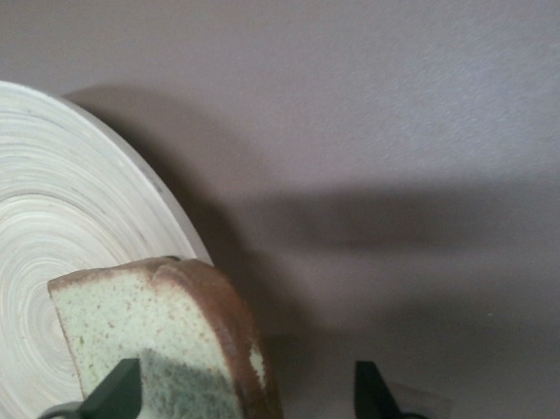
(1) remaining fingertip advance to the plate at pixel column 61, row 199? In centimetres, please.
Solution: Something like 5.7 centimetres.
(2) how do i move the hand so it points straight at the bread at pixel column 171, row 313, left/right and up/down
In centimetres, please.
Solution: 2.9 centimetres to the left and 3.2 centimetres up, roughly.
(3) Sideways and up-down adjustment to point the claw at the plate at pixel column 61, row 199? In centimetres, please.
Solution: Correction is 11.0 centimetres to the left and 7.4 centimetres up.
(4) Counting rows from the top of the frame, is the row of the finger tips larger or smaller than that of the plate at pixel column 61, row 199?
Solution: The row number is larger for the finger tips.
